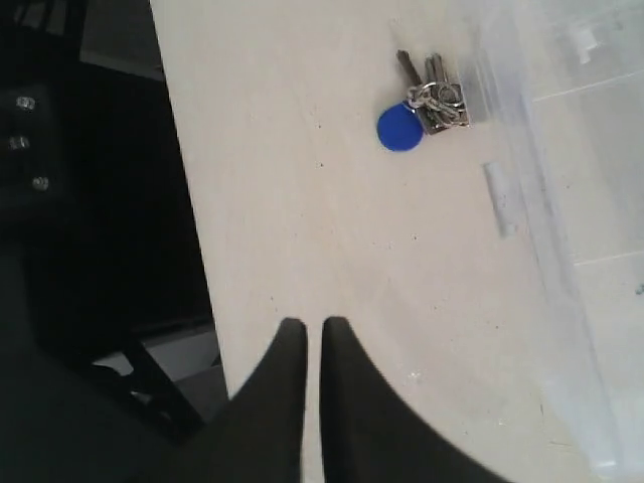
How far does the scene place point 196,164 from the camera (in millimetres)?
342

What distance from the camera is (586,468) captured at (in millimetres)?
325

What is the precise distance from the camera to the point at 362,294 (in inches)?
13.10

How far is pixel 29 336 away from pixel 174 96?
207 millimetres

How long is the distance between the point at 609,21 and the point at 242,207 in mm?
280

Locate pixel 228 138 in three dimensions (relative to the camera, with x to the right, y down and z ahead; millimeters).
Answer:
(-63, -56, 342)

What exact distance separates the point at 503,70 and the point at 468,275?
14.1 centimetres

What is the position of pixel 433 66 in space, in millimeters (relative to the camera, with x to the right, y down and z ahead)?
(77, -105, 340)

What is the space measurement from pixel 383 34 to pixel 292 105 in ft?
0.263

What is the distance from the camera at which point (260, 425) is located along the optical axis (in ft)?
0.238

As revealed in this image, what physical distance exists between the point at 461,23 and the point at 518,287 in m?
0.184

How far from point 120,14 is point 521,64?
1.125 ft

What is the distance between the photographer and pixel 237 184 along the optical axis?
34.0 centimetres

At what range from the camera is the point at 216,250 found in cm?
33.7

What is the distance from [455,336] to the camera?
1.084 feet

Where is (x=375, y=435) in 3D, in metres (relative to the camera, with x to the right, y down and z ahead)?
(0.008, 0.031, 0.071)

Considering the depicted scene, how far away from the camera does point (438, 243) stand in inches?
13.20

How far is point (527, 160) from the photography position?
338mm
